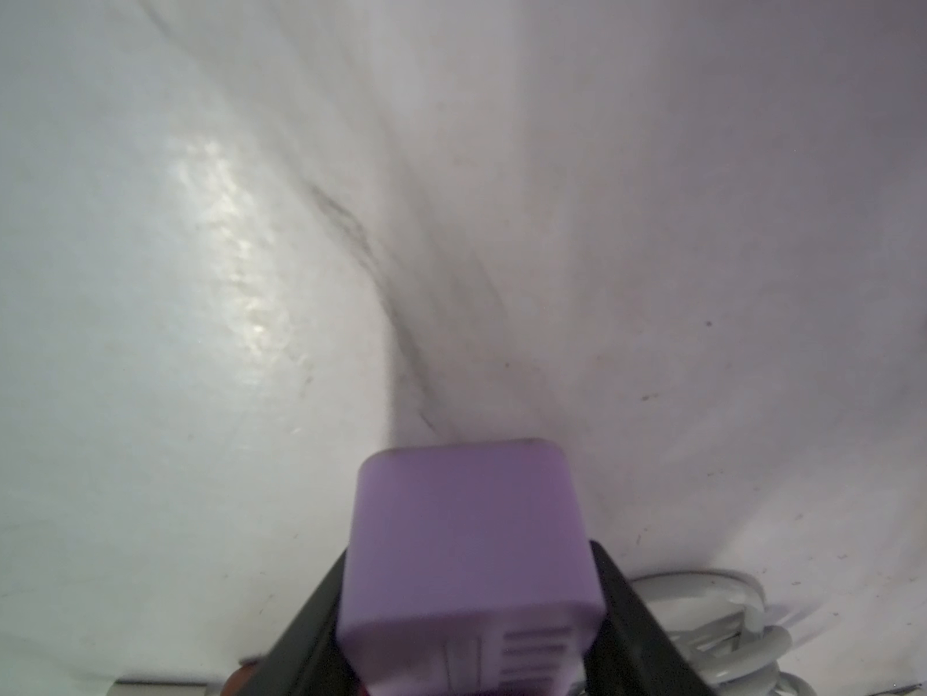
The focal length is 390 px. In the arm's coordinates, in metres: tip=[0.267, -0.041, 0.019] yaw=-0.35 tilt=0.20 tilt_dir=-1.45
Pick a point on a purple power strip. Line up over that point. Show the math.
Purple power strip: at (464, 518)
Going straight down, the gripper lands at: (478, 562)
Gap right in the image ≈ -0.003 m
Gap up in the image ≈ 0.029 m
Image right, in the arm's axes = (cos(yaw), sin(yaw)) = (cos(-0.35), sin(-0.35)) = (0.939, -0.343)
Image up, in the arm's axes = (-sin(yaw), cos(yaw)) = (0.343, 0.939)
Move = gap right · image right + gap up · image up = -0.003 · (0.939, -0.343) + 0.029 · (0.343, 0.939) = (0.007, 0.028) m
Goal = tip + move = (0.267, -0.041) + (0.007, 0.028) = (0.274, -0.013) m
Distance to move = √(0.007² + 0.028²) = 0.029 m
Lined up before the move (within 0.02 m)? 0.029 ≥ 0.02, so no
